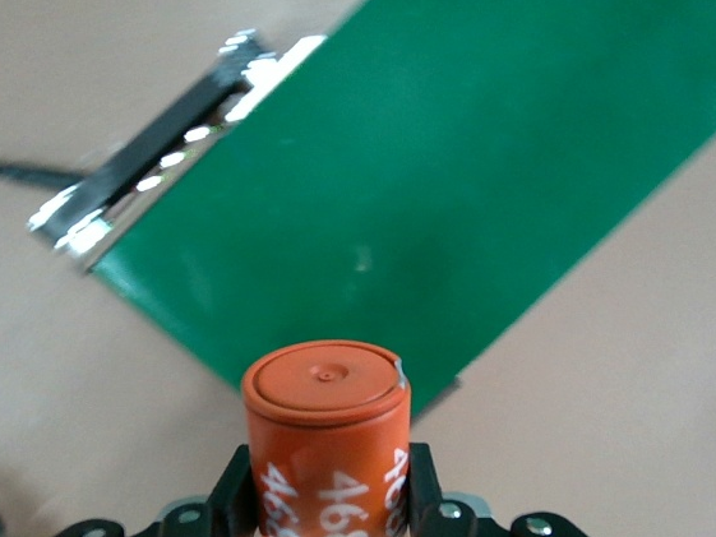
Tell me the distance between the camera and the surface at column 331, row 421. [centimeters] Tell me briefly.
Somewhere near 11.4 centimetres.
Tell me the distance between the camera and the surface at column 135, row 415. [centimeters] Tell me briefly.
Somewhere near 28.9 centimetres.
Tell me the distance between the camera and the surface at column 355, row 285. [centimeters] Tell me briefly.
Somewhere near 21.7 centimetres.
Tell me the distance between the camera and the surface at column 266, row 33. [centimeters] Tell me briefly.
Somewhere near 25.3 centimetres.
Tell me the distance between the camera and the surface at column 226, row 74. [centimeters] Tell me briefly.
Somewhere near 21.6 centimetres.
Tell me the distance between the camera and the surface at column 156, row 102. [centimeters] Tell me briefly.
Somewhere near 25.3 centimetres.
